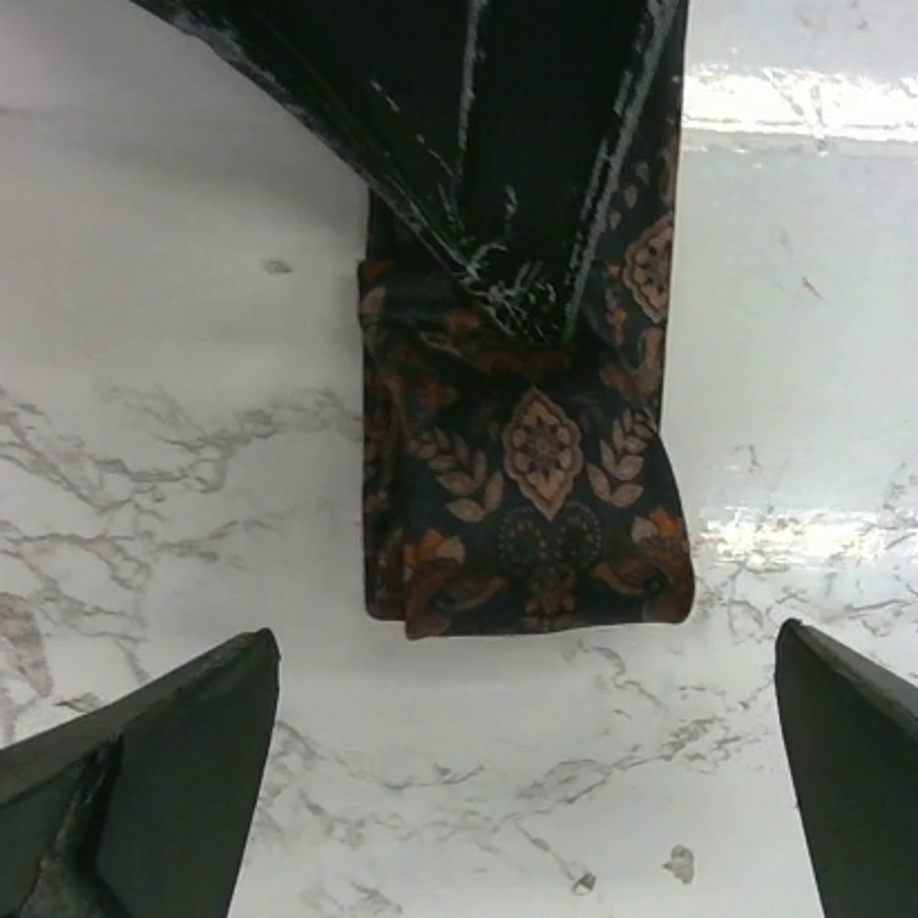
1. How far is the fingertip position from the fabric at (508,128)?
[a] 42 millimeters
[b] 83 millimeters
b
